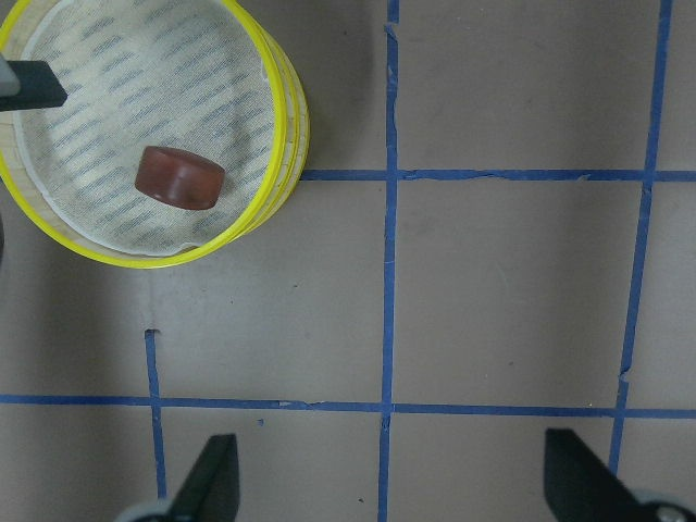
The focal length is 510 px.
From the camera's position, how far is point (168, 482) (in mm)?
557

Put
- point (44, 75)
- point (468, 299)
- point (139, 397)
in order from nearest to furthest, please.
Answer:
point (44, 75) < point (468, 299) < point (139, 397)

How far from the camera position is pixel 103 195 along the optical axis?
40.8cm

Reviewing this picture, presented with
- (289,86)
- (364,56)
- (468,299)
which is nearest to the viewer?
(289,86)

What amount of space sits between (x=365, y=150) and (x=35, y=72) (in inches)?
11.25

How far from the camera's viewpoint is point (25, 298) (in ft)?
1.715

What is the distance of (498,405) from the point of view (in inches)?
20.38

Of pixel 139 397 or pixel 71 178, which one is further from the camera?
pixel 139 397

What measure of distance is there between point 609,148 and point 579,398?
24.8 centimetres

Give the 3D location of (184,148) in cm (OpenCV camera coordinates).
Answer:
(-13.0, -8.9, 39.8)

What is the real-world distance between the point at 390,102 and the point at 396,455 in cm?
35.8

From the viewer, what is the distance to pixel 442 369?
51.4cm

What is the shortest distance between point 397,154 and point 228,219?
0.170m

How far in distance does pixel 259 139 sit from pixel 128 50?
11.9 centimetres

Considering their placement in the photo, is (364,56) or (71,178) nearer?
(71,178)

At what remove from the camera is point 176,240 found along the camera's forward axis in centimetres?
41.2

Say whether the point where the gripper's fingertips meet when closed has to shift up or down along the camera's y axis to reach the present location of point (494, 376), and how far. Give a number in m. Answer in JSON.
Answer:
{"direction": "down", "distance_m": 0.060}

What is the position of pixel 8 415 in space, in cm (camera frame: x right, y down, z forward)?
(-37.5, 17.0, 55.1)

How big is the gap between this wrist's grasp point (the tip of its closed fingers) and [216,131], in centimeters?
30.4

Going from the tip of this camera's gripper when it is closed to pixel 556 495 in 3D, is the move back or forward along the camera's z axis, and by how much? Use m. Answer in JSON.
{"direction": "back", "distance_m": 0.024}

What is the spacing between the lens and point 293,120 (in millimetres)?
394

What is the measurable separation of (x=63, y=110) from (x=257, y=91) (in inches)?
6.10

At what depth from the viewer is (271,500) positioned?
0.554 meters

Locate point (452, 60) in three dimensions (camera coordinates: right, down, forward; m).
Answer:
(0.092, -0.181, 0.455)

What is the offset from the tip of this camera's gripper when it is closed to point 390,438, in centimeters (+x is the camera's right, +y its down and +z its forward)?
(3.1, 12.9, 37.2)

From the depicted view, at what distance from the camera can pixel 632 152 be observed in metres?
0.462

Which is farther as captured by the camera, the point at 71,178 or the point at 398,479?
the point at 398,479
